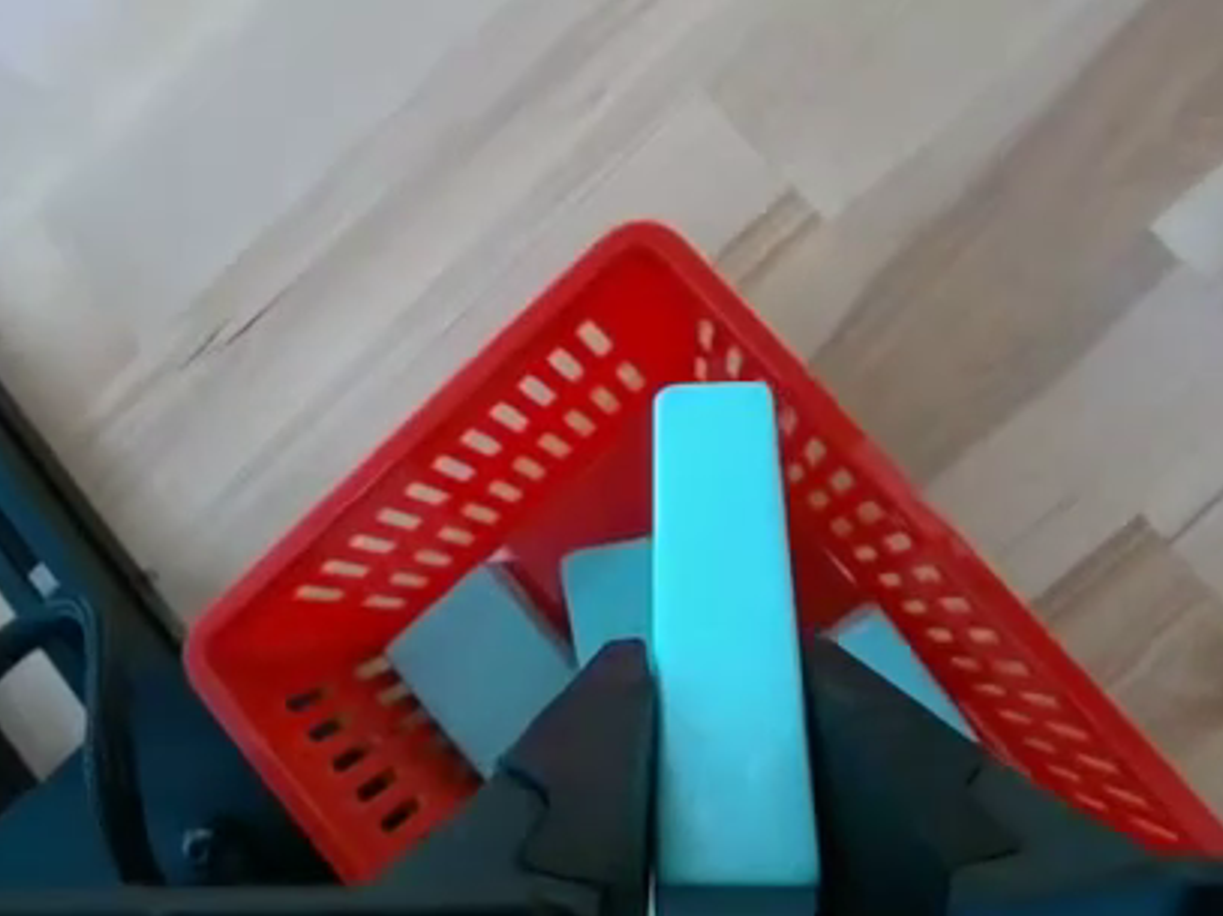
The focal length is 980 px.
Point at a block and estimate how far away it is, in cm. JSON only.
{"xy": [737, 872], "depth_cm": 7.8}
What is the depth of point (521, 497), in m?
0.204
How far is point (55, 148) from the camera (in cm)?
23.5
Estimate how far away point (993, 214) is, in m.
0.204
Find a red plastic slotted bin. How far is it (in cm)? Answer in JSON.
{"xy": [512, 467], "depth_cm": 19.1}
